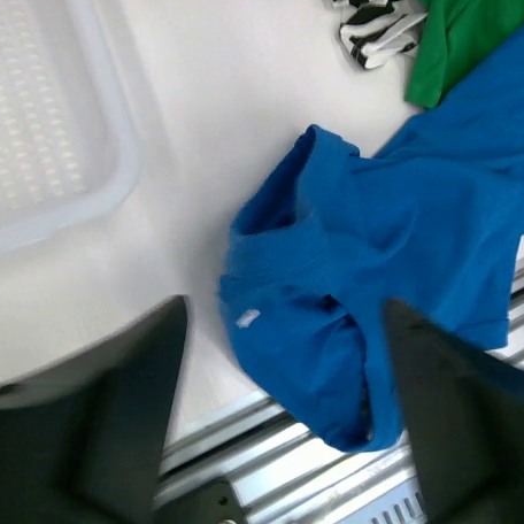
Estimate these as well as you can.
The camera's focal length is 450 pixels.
- Say whether the arm needs to shift left or right to align with the blue garment at (417, 224). Use a full sentence.
- The blue garment at (417, 224) lies to the gripper's right.
- Say whether the arm needs to shift left or right to align with the white basket at (32, 147). Use a full sentence.
- The white basket at (32, 147) lies to the gripper's left.
- depth from camera for the blue garment at (417, 224)
[inches] Round it. Use a full sentence.
- The camera sees the blue garment at (417, 224) at a depth of 15 in.
